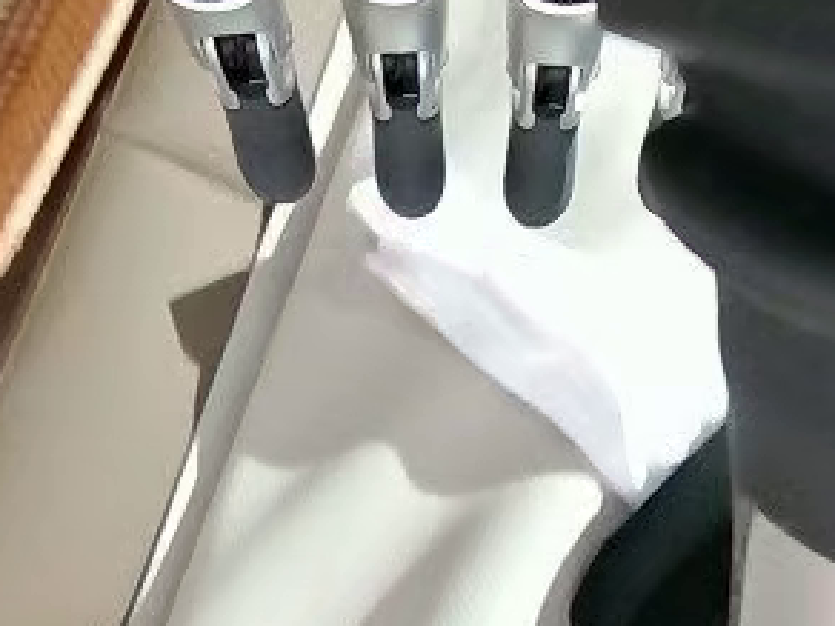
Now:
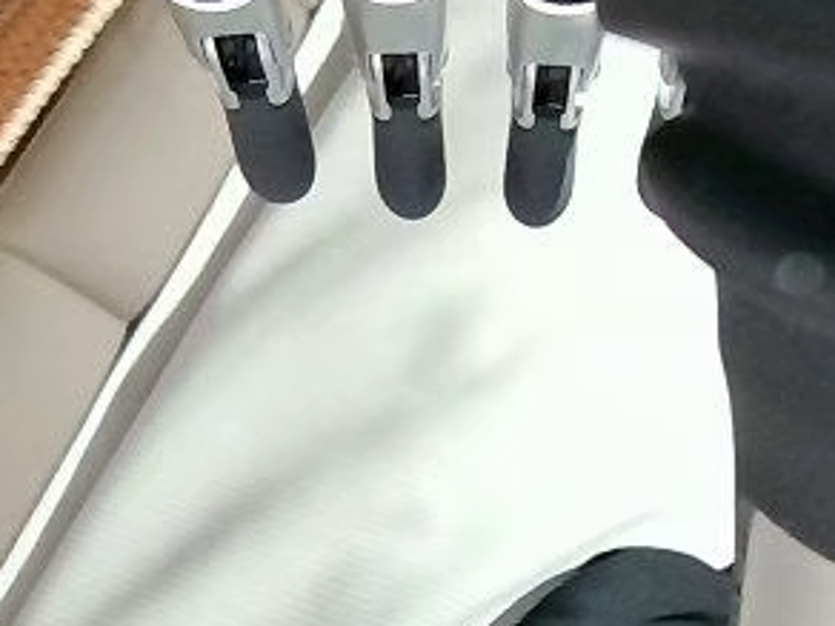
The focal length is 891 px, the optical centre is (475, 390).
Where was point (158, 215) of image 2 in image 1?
hidden
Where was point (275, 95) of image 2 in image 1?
on the gripper
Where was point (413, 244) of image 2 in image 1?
hidden
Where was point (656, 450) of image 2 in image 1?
out of view
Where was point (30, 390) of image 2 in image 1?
[181, 281]
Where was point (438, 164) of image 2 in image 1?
on the gripper
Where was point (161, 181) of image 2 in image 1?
hidden
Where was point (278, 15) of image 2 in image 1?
on the gripper
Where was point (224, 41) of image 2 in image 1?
on the gripper
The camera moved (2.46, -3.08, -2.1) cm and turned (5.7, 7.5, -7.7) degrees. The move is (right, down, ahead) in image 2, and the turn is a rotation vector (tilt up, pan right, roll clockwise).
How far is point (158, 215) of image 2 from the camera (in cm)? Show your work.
In image 1: hidden, so can't triangulate
Estimated depth: about 45.5 cm
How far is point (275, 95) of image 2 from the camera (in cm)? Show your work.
In image 1: it moves with the camera, so can't triangulate
Estimated depth: about 15.1 cm
